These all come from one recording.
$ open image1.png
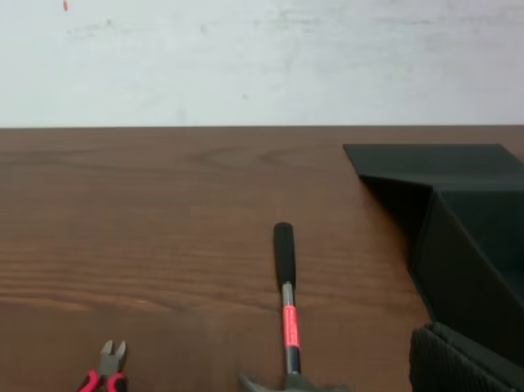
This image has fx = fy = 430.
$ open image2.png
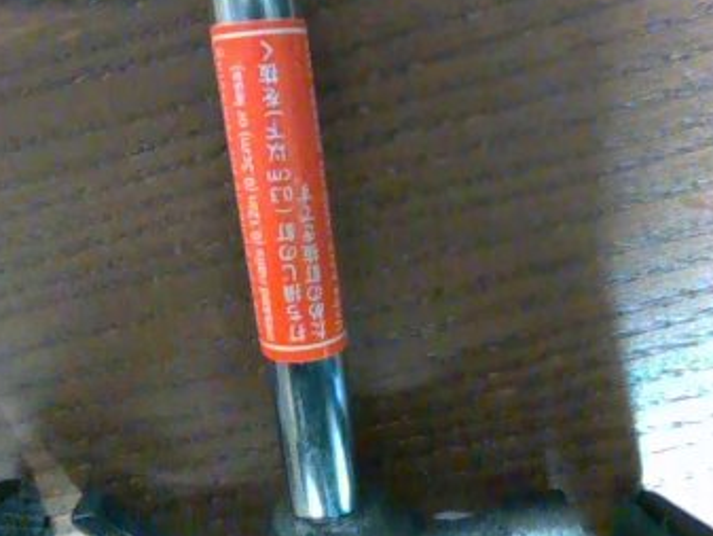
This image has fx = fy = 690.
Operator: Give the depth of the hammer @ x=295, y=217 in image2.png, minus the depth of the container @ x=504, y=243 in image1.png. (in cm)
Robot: -25.0 centimeters
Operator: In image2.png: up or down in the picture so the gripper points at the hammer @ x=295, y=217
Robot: Up
